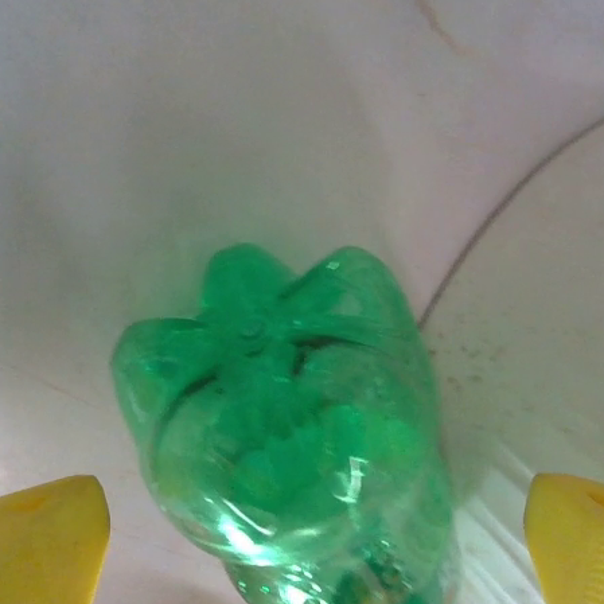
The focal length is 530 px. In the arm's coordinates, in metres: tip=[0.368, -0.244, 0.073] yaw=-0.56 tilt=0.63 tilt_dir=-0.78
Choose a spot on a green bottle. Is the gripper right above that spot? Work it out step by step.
Green bottle: at (291, 439)
Spot straight below the gripper: (313, 500)
Error right in the image ≈ -0.004 m
Error up in the image ≈ 0.015 m
Image right, in the arm's axes = (cos(yaw), sin(yaw)) = (cos(-0.56), sin(-0.56)) = (0.847, -0.531)
Image up, in the arm's axes = (-sin(yaw), cos(yaw)) = (0.531, 0.847)
Move = error right * image right + error up * image up = -0.004 * (0.847, -0.531) + 0.015 * (0.531, 0.847) = (0.005, 0.015) m
New position = tip + move = (0.368, -0.244) + (0.005, 0.015) = (0.373, -0.229) m
Length of the move = sqrt(0.005^2 + 0.015^2) = 0.016 m
Lined up (within 0.02 m)? 0.016 < 0.02, so yes
